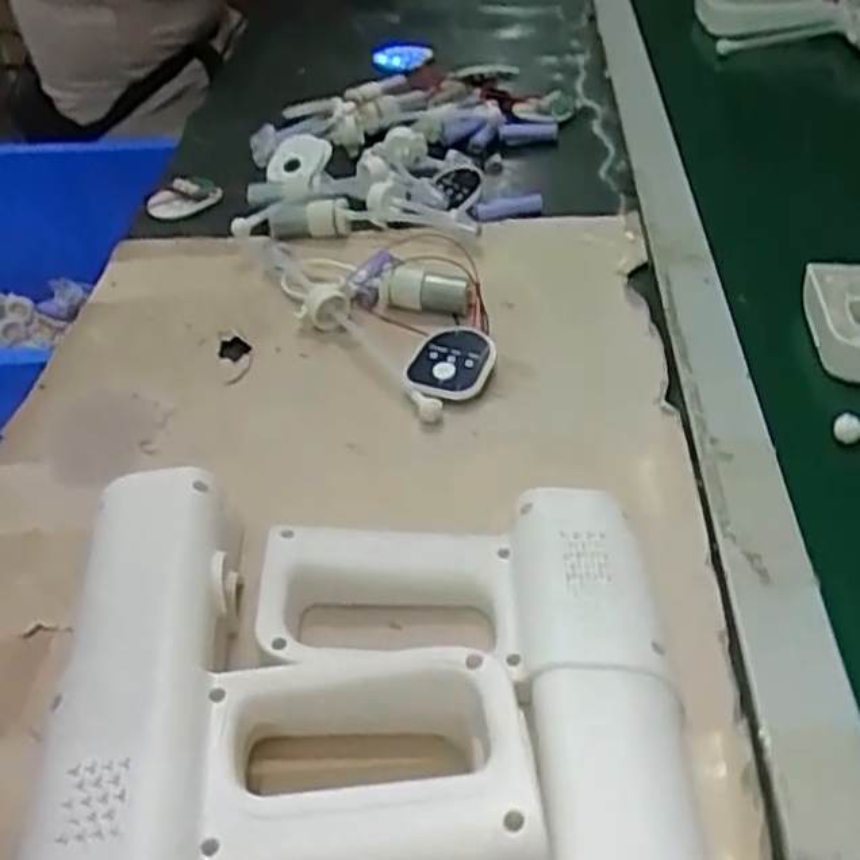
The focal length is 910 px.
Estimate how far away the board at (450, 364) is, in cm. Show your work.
Edge pixels: (407, 364), (495, 364)
Actual span: about 5.4 cm
Span in pixels = 495 - 407 = 88 px
Depth = focal length * actual span / span in pixels = 910 * 5.4 / 88 = 55.8 cm
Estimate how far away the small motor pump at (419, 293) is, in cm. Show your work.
Edge pixels: (378, 284), (472, 295)
Actual span: about 6.3 cm
Span in pixels = sqrt((472 - 378)^2 + (295 - 284)^2) = 95 px
Depth = focal length * actual span / span in pixels = 910 * 6.3 / 95 = 60.3 cm
